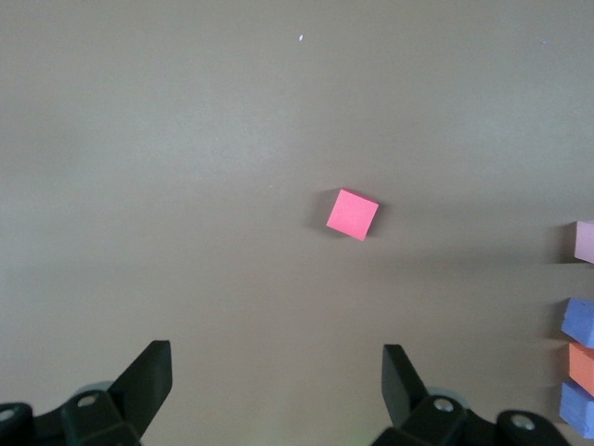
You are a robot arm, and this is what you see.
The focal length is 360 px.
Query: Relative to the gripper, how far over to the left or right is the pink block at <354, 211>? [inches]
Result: right by 3.6 inches
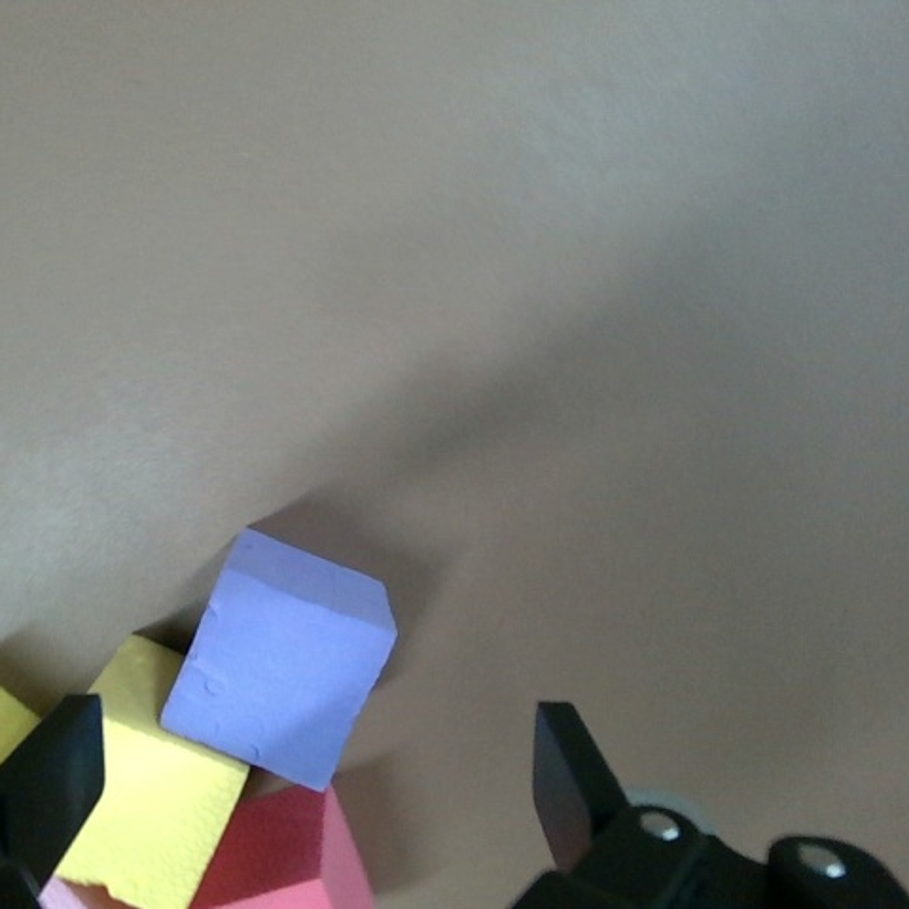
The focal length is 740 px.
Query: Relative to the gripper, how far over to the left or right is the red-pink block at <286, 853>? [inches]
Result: left by 0.7 inches
